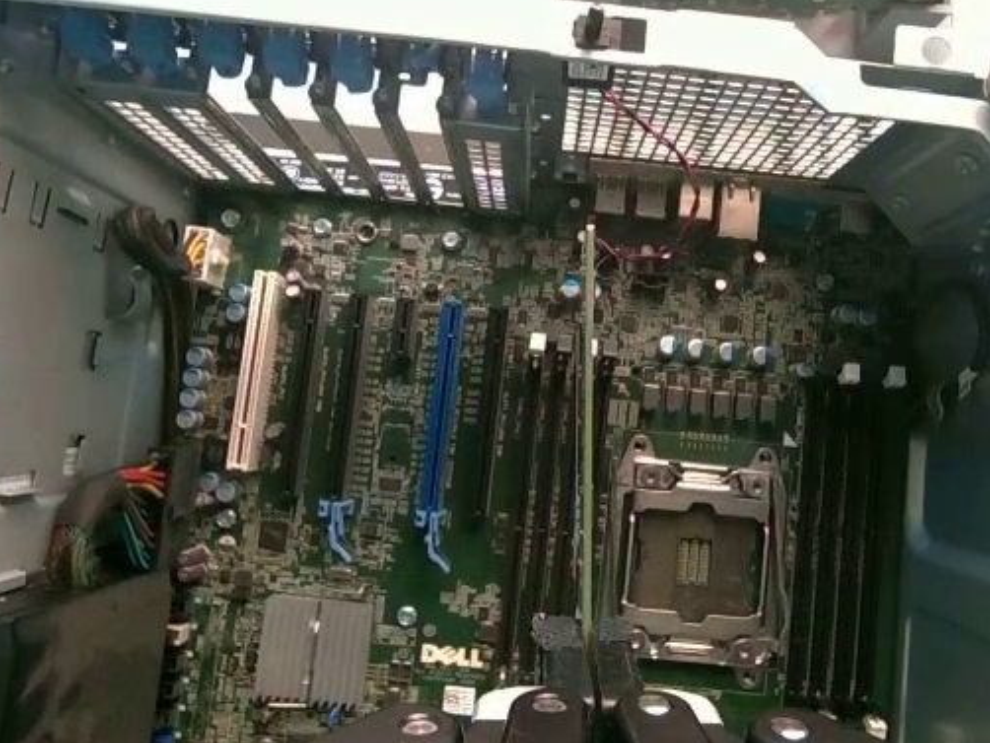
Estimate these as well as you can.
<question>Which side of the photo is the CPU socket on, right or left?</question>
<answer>right</answer>
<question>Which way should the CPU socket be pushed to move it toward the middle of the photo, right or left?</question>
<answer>left</answer>
